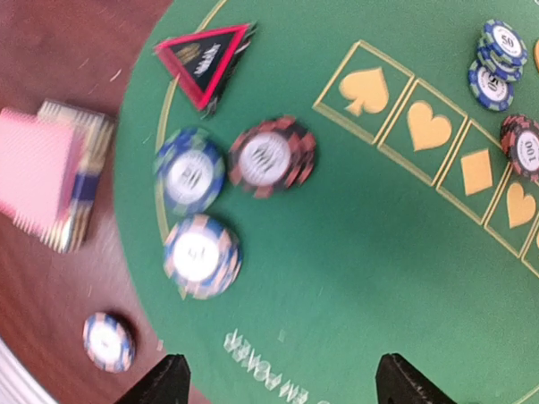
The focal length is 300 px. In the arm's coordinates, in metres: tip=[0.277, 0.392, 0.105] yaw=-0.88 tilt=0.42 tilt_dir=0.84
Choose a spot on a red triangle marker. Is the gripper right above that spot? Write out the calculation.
Red triangle marker: pixel (203, 58)
Where the gripper would land: (292, 302)
Offset right in the picture ~ -0.050 m
Offset up in the picture ~ 0.150 m
Picture right, in the arm's axes = (cos(yaw), sin(yaw)) = (cos(-0.88), sin(-0.88)) = (0.637, -0.771)
Picture up, in the arm's axes = (-sin(yaw), cos(yaw)) = (0.771, 0.637)
Move = offset right * picture right + offset up * picture up = -0.050 * (0.637, -0.771) + 0.150 * (0.771, 0.637) = (0.084, 0.134) m
Goal = tip + move = (0.277, 0.392) + (0.084, 0.134) = (0.361, 0.526) m
Length of the move = sqrt(0.084**2 + 0.134**2) = 0.158 m
Lined up (within 0.02 m)? 0.158 >= 0.02, so no
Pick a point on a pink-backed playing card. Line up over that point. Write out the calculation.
Pink-backed playing card: pixel (34, 155)
Where the gripper would land: (292, 302)
Offset right in the picture ~ -0.165 m
Offset up in the picture ~ 0.096 m
Picture right, in the arm's axes = (cos(yaw), sin(yaw)) = (cos(-0.88), sin(-0.88)) = (0.637, -0.771)
Picture up, in the arm's axes = (-sin(yaw), cos(yaw)) = (0.771, 0.637)
Move = offset right * picture right + offset up * picture up = -0.165 * (0.637, -0.771) + 0.096 * (0.771, 0.637) = (-0.031, 0.188) m
Goal = tip + move = (0.277, 0.392) + (-0.031, 0.188) = (0.246, 0.580) m
Length of the move = sqrt((-0.031)**2 + 0.188**2) = 0.191 m
Already lined up (within 0.02 m)? 0.191 >= 0.02, so no
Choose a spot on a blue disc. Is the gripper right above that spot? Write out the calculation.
Blue disc: pixel (494, 93)
Where the gripper would land: (292, 302)
Offset right in the picture ~ 0.145 m
Offset up in the picture ~ 0.133 m
Picture right, in the arm's axes = (cos(yaw), sin(yaw)) = (cos(-0.88), sin(-0.88)) = (0.637, -0.771)
Picture up, in the arm's axes = (-sin(yaw), cos(yaw)) = (0.771, 0.637)
Move = offset right * picture right + offset up * picture up = 0.145 * (0.637, -0.771) + 0.133 * (0.771, 0.637) = (0.195, -0.027) m
Goal = tip + move = (0.277, 0.392) + (0.195, -0.027) = (0.472, 0.365) m
Length of the move = sqrt(0.195**2 + (-0.027)**2) = 0.197 m
Lined up (within 0.02 m)? 0.197 >= 0.02, so no
